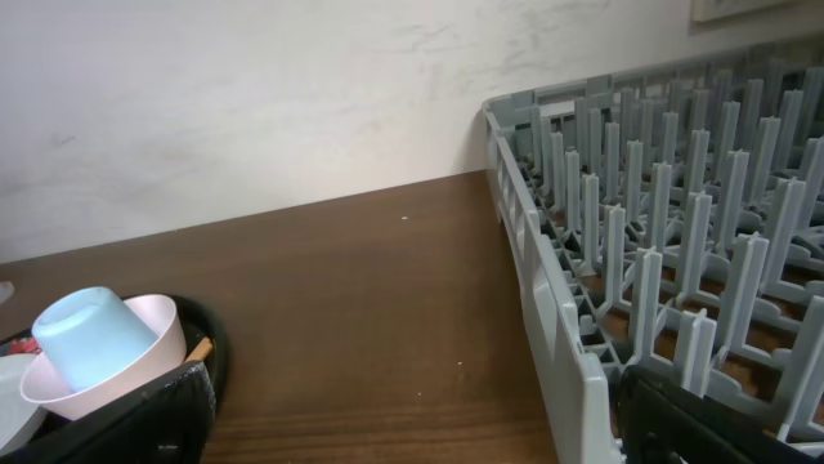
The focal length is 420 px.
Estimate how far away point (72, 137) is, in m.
0.606
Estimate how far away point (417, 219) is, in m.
0.525
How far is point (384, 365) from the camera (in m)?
0.328
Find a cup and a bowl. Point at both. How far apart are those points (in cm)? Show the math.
Cup: at (93, 335), depth ≈ 32.4 cm
Bowl: at (46, 392), depth ≈ 32.4 cm
Offset across the image ≈ 5.8 cm
Depth offset = 32.4 - 32.4 = 0.0 cm
Distance = √(offset across the image² + depth offset²) = √(5.8² + 0.0²) = 5.8 cm
